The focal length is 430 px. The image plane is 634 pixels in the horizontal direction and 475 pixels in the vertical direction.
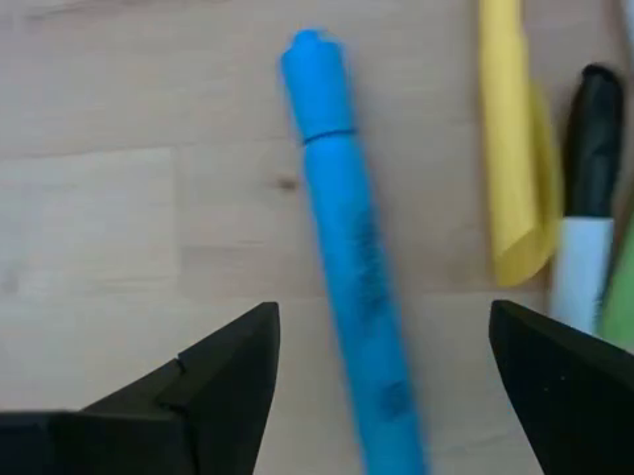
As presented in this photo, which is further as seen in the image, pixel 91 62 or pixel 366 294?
pixel 91 62

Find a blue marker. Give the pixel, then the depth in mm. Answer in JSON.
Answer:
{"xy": [345, 238], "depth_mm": 112}

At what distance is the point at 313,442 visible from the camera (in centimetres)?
12.7

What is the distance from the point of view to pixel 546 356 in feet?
0.258

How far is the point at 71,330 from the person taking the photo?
0.140 metres

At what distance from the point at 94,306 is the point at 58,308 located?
1.3 cm

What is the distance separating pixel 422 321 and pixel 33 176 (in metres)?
0.128

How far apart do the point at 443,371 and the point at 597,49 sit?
0.095m

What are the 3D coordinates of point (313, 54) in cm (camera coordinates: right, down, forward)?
(-0.1, -4.8, 11.2)

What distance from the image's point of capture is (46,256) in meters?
0.141

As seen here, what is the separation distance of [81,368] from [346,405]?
86mm

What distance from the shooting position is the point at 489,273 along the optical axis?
4.49 inches

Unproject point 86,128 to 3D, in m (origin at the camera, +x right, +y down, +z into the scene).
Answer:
(-0.071, -0.034, 0.135)

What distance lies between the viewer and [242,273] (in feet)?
0.421

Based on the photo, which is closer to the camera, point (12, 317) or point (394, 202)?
point (394, 202)

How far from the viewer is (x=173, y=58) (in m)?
0.129

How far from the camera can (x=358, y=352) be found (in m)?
0.112
